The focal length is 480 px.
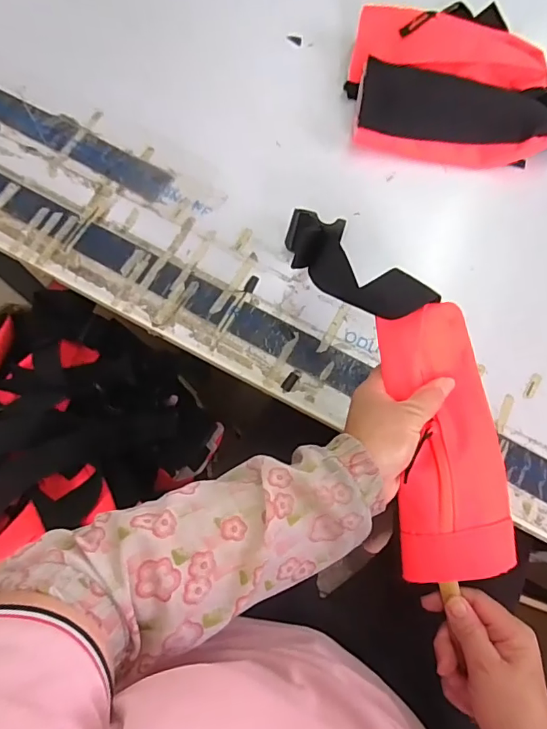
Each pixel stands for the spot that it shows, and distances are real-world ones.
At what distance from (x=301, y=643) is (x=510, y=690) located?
0.518 ft

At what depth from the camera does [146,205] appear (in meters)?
0.570

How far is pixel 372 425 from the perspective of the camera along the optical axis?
0.354 m

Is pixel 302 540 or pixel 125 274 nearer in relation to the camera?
pixel 302 540

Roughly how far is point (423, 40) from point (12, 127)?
486 millimetres

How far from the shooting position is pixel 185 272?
53.7cm

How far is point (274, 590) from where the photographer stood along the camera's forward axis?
0.334m

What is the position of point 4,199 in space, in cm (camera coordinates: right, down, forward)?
(-30.0, -18.3, 58.4)

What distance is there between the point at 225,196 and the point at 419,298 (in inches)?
10.81

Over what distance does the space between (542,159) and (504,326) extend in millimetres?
220

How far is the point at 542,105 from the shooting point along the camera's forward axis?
546 millimetres

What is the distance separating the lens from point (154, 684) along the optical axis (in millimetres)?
229

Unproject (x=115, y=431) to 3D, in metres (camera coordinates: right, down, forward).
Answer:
(-0.190, 0.084, 0.596)

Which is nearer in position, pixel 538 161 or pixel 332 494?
pixel 332 494

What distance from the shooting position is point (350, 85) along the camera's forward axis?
59.3cm

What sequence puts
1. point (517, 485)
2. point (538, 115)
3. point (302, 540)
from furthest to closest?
point (538, 115)
point (517, 485)
point (302, 540)

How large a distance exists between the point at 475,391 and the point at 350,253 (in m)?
0.225

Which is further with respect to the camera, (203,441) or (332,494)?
(203,441)

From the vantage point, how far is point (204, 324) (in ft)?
1.698

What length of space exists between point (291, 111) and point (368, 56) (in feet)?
0.344

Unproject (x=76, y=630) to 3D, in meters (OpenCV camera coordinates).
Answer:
(-0.096, 0.131, 0.235)

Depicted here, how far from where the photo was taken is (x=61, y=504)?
57.5 centimetres

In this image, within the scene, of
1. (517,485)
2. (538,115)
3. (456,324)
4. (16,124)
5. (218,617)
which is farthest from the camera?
(16,124)
